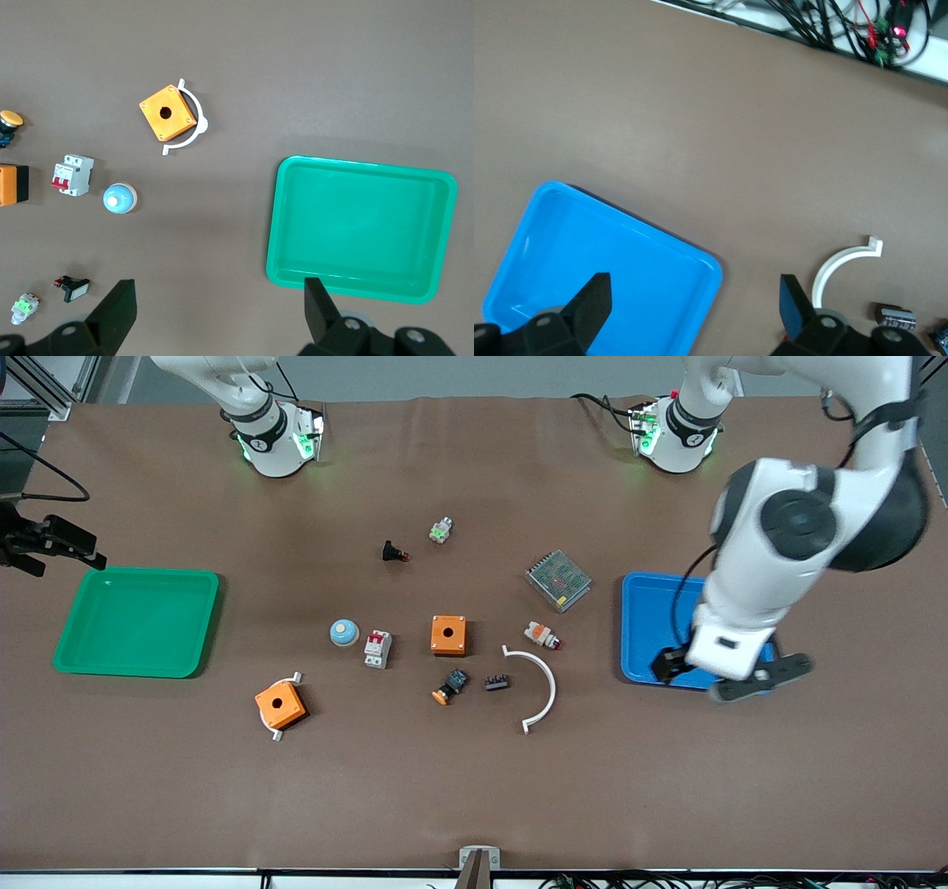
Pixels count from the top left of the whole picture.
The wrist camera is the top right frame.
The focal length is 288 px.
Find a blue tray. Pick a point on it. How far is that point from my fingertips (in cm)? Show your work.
Where the fingertips would meet: pixel (695, 289), depth ≈ 16.4 cm
Blue tray: pixel (697, 259), depth ≈ 47.3 cm
Ahead = object depth − fingertip depth = 47.3 − 16.4 = 30.9 cm
Right of the fingertips ≈ -1.6 cm
Down from the fingertips ≈ 6.7 cm
Straight-line distance = √(ahead² + right² + down²) = √(30.9² + (-1.6)² + 6.7²) = 31.7 cm
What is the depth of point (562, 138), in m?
0.494
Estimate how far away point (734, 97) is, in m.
0.480
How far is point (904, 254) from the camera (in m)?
0.457
